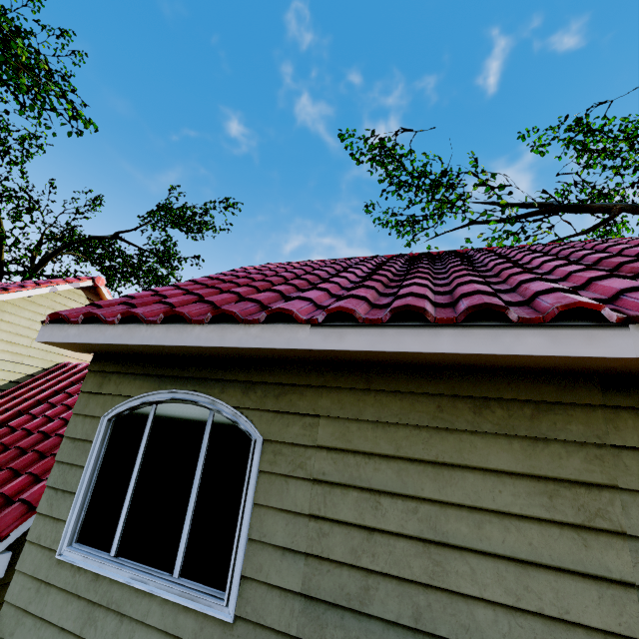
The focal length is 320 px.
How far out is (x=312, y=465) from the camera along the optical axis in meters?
2.62

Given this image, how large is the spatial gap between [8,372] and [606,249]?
13.5 m

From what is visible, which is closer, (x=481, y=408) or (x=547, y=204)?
(x=481, y=408)

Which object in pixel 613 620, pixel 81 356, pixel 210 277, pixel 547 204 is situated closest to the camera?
pixel 613 620

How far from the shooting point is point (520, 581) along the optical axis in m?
1.98

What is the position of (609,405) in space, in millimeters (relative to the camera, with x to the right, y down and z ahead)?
(1956, 582, 2154)

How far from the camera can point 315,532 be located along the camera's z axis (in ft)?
8.01

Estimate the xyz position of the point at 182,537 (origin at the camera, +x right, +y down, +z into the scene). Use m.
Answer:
(-1.20, 1.90, 2.79)

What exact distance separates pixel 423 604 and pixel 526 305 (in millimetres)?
2162

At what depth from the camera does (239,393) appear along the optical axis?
308cm

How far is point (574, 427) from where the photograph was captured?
2162 mm

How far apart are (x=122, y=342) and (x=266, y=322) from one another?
61.2 inches

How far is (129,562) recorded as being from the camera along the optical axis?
9.37ft

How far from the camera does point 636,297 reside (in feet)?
6.67

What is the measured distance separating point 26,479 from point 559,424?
298 inches

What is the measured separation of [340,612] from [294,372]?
175 cm

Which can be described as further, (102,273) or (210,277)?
(102,273)

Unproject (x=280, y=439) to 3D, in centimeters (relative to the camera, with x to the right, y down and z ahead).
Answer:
(-34, 105, 278)

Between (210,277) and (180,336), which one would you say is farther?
(210,277)

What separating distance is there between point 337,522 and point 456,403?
4.19 ft

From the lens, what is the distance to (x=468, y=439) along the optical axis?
2340 mm

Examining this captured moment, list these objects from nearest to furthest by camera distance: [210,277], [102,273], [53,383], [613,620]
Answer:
1. [613,620]
2. [210,277]
3. [53,383]
4. [102,273]

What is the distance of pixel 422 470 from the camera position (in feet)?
7.75
